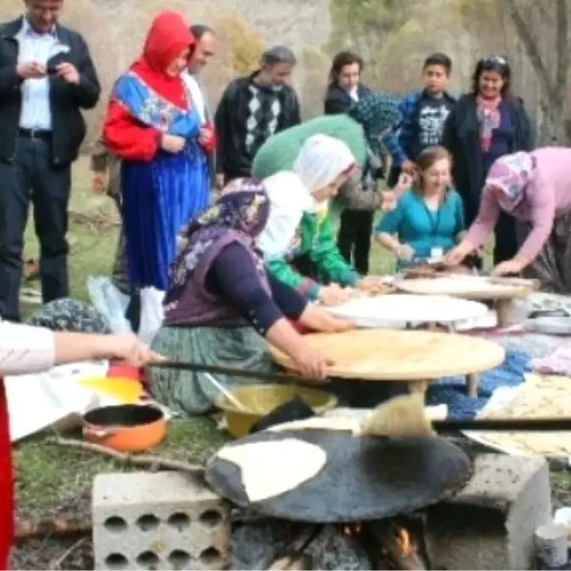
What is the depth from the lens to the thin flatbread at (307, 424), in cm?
323.6
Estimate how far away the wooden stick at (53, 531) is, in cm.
327.0
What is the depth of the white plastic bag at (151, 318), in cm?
546.5
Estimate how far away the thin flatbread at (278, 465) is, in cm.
286.1
